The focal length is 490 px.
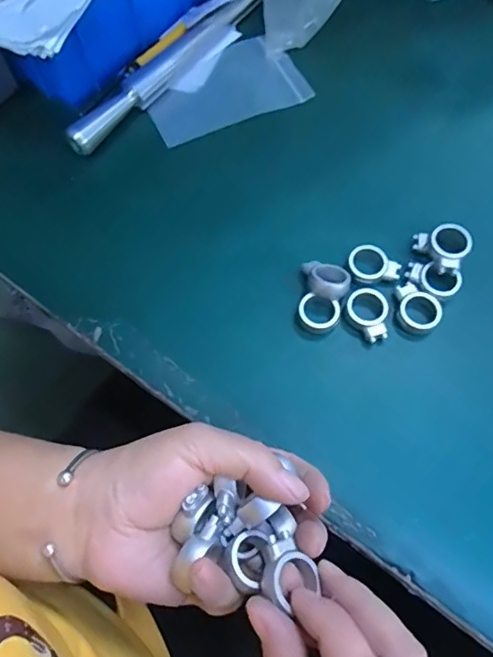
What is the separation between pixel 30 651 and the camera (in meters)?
0.19

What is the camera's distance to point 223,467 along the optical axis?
0.22 metres

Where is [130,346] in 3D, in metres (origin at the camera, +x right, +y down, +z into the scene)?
(-0.074, 0.012, 0.314)

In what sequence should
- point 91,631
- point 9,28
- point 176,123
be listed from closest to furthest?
point 91,631
point 9,28
point 176,123

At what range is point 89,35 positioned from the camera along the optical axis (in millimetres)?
354

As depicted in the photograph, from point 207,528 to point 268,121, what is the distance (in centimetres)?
29.3

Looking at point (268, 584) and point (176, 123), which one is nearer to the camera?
point (268, 584)

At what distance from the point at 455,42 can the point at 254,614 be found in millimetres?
452

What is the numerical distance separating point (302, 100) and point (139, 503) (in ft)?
1.05

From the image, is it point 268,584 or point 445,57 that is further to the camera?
point 445,57

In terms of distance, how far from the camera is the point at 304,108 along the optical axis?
15.16 inches

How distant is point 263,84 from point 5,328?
1.02 metres

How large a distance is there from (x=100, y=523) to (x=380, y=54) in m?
0.40

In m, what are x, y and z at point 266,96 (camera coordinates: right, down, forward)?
(0.016, -0.182, 0.388)

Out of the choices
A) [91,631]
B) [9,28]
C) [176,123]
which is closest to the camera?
[91,631]

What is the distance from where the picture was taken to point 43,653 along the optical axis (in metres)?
0.20

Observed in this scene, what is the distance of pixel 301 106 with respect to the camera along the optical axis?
385 millimetres

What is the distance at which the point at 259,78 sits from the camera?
1.302 ft

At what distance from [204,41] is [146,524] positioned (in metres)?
0.37

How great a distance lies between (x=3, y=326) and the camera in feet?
3.94

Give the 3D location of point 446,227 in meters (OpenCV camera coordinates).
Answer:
(0.127, -0.064, 0.316)

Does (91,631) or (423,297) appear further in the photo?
(423,297)

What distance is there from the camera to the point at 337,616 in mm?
192
